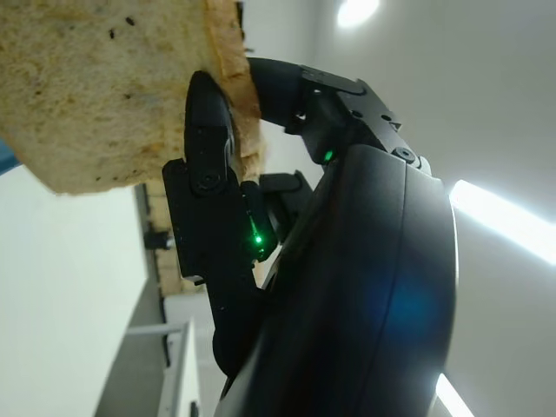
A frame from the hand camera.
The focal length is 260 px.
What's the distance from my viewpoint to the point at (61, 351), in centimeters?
About 31.9 centimeters.
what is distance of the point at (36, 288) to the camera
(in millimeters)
About 277 millimeters.
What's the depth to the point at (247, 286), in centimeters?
About 7.3 centimeters.
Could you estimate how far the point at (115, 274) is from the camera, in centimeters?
About 47.4 centimeters.
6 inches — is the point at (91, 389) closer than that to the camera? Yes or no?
No.
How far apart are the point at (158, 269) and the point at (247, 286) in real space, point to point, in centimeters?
About 377.3 centimeters.
